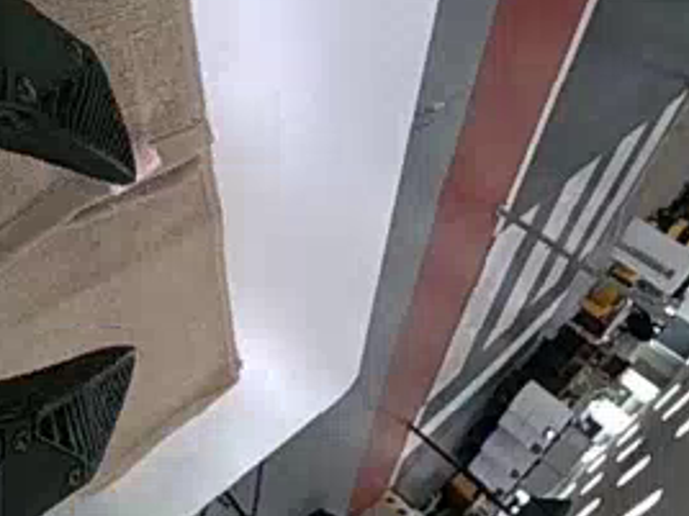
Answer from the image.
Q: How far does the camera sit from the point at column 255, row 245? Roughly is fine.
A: It's 42 centimeters away.
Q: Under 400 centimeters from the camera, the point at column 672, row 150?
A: Nope.
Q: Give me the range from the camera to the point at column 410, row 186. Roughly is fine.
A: Somewhere near 238 centimeters.
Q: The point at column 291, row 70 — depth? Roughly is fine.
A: Estimated at 34 centimeters.
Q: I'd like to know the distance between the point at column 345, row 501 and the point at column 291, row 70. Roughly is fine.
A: Best guess: 565 centimeters.
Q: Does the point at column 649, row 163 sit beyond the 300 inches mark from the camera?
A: Nope.
